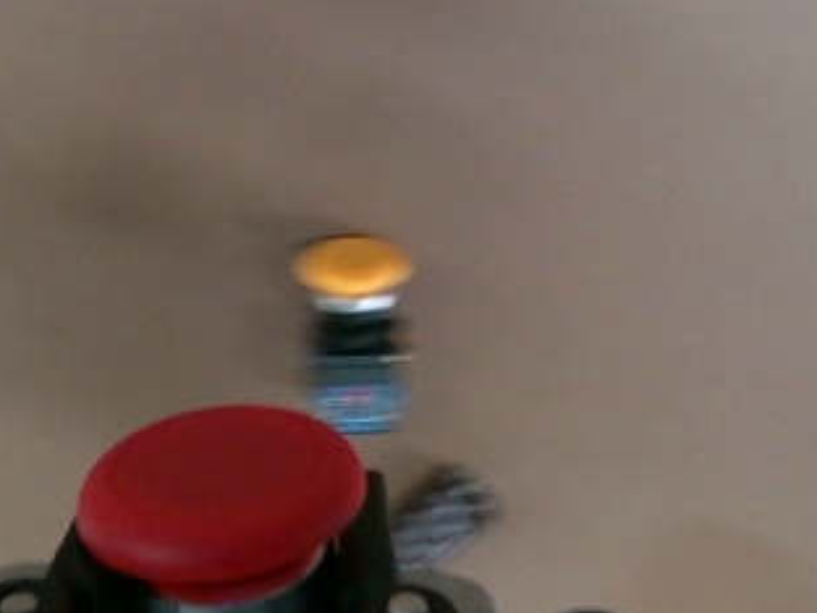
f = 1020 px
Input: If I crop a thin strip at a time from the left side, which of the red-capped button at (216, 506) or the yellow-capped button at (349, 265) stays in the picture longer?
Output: The yellow-capped button.
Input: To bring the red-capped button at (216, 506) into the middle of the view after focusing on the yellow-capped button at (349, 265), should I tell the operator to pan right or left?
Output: Left.
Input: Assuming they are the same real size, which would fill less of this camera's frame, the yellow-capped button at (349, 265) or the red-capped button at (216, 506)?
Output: The yellow-capped button.
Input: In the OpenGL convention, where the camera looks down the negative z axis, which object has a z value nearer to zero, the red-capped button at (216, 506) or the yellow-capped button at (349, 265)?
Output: The red-capped button.
